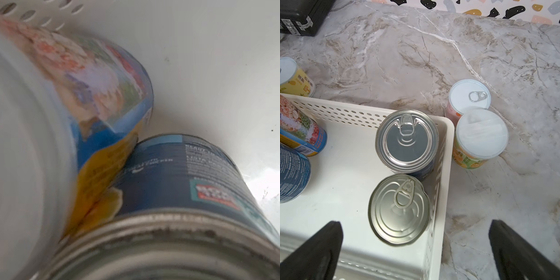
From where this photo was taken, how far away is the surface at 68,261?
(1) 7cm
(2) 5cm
1
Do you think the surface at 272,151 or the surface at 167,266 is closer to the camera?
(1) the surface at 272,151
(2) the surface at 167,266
2
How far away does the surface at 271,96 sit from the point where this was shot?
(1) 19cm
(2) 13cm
1
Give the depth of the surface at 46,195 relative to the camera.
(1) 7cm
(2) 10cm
1
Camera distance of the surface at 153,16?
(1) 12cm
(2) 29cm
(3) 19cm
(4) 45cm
3
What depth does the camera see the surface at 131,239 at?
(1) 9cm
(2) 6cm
2
